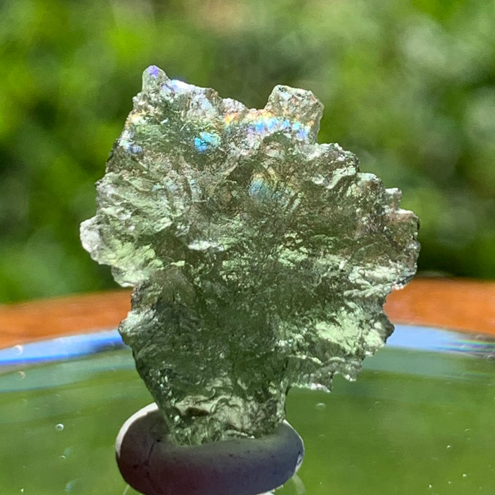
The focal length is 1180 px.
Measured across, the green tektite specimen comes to 2 cm.
